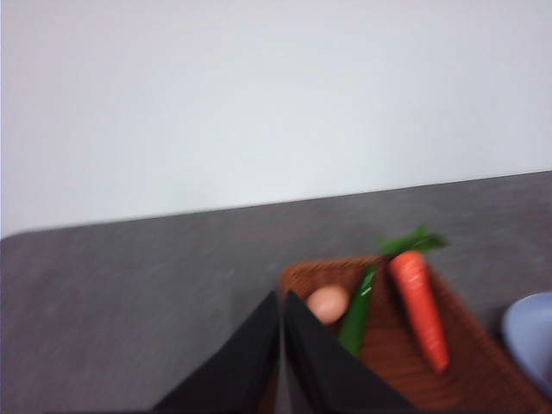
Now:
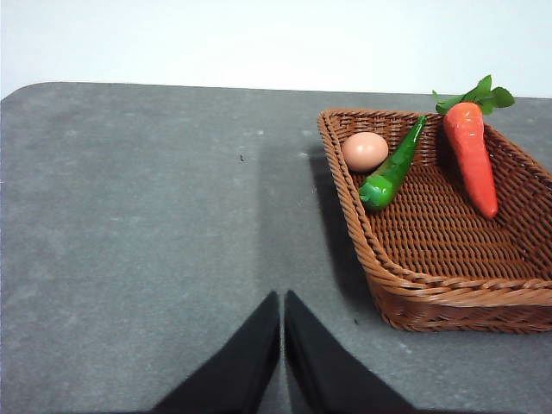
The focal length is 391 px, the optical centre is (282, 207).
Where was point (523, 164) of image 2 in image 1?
[462, 319]
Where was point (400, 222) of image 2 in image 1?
hidden
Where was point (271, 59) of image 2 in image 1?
[230, 183]
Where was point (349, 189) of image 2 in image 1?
hidden
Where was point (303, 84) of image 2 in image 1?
[262, 198]
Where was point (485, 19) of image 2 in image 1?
[416, 126]
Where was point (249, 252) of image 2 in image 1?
out of view
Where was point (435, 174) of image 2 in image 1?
[389, 318]
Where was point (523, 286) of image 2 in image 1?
out of view
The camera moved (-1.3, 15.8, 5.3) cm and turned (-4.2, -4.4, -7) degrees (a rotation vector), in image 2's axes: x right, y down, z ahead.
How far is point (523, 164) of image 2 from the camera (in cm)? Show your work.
Match in image 1: (462, 319)
Lens distortion: small
Corrected for the turn = (462, 319) rotated by (4.2, 4.4, 7) degrees = (482, 315)
Disparity in y = 315 - 164 = 151 px
Pixels from centre = 315 - 207 = 108 px
Depth = (focal length * move down - pixels from centre * move ahead) / disparity = (391 * 15.8 - 108 * 5.3) / 151 = (6177.8 - 572.4) / 151 = 5605.4 / 151 = 37.1 cm
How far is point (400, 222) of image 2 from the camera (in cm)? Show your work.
Match in image 1: hidden, so can't triangulate
Depth: about 36.7 cm
